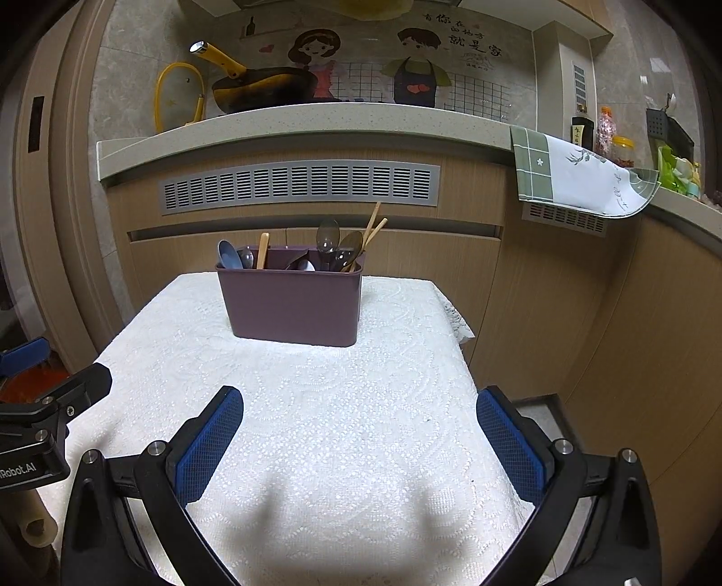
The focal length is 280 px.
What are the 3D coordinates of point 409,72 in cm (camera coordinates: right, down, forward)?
(18.7, -86.4, 74.6)

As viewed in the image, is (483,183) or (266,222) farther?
(266,222)

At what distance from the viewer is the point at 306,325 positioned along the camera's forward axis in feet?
1.119

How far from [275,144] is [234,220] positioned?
177 millimetres

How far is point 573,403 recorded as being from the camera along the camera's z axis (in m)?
0.673

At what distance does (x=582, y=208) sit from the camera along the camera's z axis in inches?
15.57

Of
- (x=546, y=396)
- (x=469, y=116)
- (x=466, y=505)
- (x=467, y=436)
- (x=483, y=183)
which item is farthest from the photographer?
(x=546, y=396)

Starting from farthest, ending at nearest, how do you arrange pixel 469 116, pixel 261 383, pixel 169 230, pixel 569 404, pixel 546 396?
pixel 546 396 → pixel 569 404 → pixel 169 230 → pixel 469 116 → pixel 261 383

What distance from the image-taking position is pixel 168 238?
0.511 m

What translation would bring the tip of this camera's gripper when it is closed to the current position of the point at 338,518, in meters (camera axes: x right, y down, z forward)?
(-0.017, 0.126, 0.036)

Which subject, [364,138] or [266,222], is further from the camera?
[266,222]

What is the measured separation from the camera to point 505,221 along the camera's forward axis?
49.0 cm

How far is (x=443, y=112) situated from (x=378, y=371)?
430 mm

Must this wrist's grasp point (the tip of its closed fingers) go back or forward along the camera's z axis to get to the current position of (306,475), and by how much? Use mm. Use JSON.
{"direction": "forward", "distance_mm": 70}

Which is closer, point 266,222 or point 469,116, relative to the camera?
point 469,116

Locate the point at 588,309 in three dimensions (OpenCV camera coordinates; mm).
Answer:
(642, 12, 583)

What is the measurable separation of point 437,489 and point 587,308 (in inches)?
27.89

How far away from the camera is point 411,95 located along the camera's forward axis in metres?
0.797

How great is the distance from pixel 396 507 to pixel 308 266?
0.299 meters

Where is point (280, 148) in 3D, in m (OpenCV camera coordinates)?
(-0.143, -0.288, 0.433)

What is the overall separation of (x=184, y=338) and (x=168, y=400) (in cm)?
12.2

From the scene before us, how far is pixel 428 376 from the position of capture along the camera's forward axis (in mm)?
309

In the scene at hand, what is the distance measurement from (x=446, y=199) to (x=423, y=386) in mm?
354

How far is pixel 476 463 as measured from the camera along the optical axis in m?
0.206

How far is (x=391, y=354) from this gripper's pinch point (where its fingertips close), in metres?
0.220

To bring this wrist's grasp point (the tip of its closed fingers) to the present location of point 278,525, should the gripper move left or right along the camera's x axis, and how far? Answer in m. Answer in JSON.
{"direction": "left", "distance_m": 0.063}

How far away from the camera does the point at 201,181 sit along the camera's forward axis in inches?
17.88
